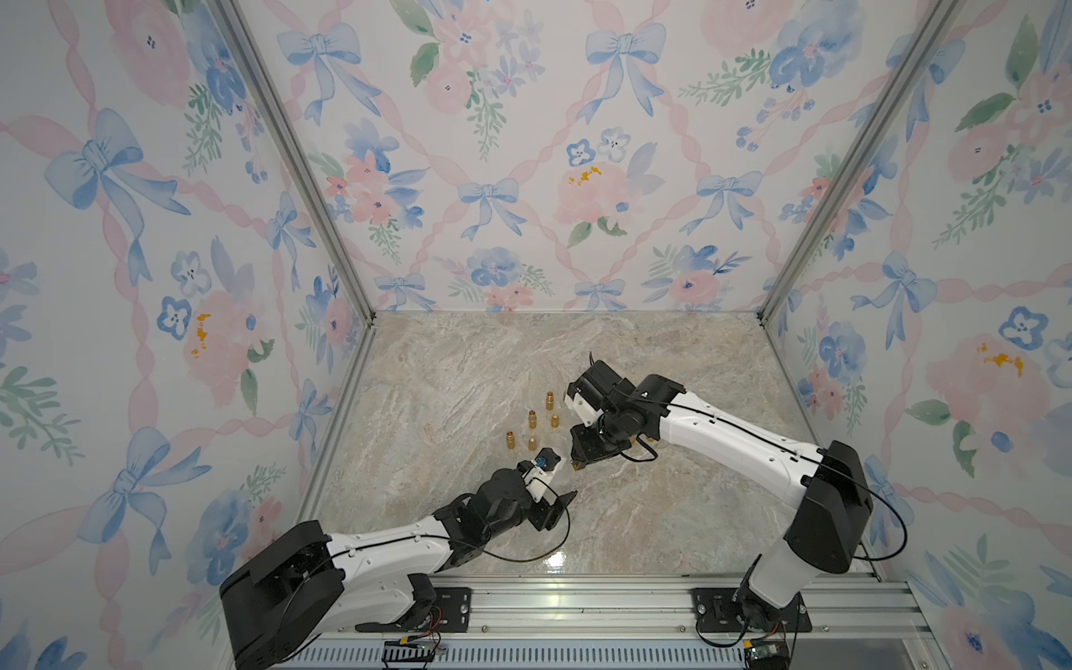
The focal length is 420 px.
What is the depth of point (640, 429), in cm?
57.3
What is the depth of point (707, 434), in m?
0.52
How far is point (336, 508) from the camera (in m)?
0.88
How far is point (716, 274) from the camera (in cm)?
116.8
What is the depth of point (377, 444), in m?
0.97
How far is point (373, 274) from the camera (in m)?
1.16
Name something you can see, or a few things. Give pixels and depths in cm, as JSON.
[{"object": "aluminium front rail frame", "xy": [682, 624], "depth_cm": 74.1}]
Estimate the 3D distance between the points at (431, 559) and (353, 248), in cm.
83.8
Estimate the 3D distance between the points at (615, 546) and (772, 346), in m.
0.77
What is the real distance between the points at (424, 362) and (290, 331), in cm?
32.4
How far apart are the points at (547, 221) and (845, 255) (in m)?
0.70
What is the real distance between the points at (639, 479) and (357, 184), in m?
0.92
